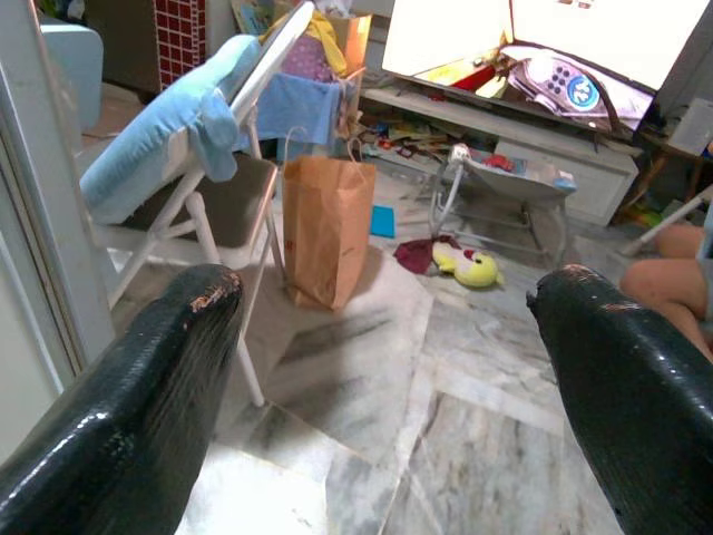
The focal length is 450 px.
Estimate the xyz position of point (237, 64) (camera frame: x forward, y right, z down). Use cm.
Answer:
(74.8, -19.7, -33.2)

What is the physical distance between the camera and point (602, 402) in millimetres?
76

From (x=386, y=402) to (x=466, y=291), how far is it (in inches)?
21.12

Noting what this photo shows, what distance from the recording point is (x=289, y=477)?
873 millimetres

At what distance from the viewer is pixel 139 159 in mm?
598

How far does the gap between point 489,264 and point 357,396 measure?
2.140ft

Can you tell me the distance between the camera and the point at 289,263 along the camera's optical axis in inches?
48.17

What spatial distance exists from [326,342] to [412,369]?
228 mm

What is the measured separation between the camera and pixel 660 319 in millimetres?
72

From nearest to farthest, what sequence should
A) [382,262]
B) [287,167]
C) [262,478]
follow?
[262,478]
[287,167]
[382,262]

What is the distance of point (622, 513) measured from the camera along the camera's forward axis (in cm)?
7.5

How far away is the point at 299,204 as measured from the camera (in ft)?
3.691

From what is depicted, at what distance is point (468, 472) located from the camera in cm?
94.7

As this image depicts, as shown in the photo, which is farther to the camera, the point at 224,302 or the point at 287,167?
the point at 287,167

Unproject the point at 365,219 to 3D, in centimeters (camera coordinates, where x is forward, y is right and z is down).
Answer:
(123.5, 2.6, -12.2)

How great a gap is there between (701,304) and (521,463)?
0.549 meters

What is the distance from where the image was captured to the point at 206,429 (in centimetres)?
8.2

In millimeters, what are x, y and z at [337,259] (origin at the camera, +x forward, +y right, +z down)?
(1170, -50, -12)

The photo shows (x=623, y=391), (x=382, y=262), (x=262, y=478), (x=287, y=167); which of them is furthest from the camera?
(x=382, y=262)

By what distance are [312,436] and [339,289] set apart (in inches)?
16.11

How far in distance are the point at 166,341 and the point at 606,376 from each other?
0.070 meters

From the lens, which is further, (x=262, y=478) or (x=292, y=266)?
(x=292, y=266)

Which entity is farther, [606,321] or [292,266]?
[292,266]
